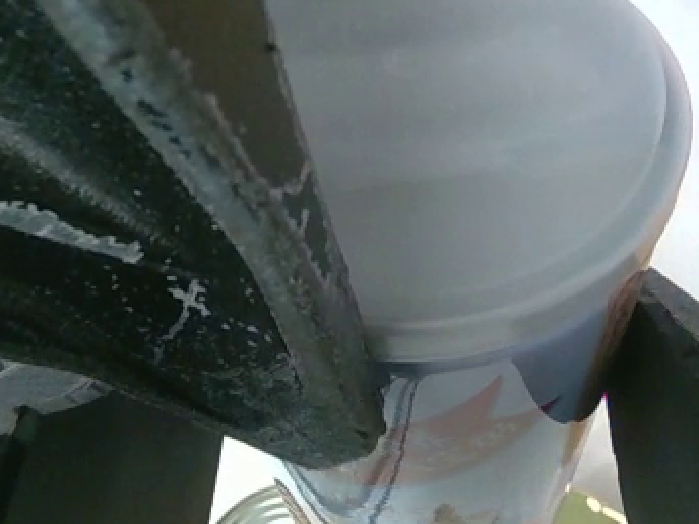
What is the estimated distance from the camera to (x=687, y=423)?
0.095 meters

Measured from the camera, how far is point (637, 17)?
0.093 meters

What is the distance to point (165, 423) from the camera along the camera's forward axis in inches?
4.08

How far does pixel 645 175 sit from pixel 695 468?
36mm

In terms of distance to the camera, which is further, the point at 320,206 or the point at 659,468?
the point at 659,468

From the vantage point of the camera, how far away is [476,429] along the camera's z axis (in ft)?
0.312

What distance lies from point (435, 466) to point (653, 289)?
0.043 metres

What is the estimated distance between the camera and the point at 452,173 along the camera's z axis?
0.084 metres

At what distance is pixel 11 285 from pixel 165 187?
0.079ft

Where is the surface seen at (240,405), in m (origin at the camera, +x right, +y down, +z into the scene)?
(-0.010, 0.014, 0.080)

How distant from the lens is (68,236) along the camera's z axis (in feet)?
0.201

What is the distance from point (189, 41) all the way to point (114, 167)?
15 mm

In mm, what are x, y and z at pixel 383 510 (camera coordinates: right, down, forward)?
(5, 35, 117)

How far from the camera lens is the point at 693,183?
497mm

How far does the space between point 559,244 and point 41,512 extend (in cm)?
5.3

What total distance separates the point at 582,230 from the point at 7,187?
2.07 inches

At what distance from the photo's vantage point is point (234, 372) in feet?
0.245

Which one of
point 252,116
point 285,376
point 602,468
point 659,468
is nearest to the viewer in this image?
point 252,116

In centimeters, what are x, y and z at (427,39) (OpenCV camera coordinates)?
(0.9, -2.7, 9.4)

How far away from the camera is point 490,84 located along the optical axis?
0.293 ft

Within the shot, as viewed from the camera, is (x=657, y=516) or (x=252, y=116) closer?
(x=252, y=116)

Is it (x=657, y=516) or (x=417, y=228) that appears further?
(x=657, y=516)

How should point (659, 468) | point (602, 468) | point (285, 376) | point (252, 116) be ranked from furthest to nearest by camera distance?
point (602, 468)
point (659, 468)
point (285, 376)
point (252, 116)
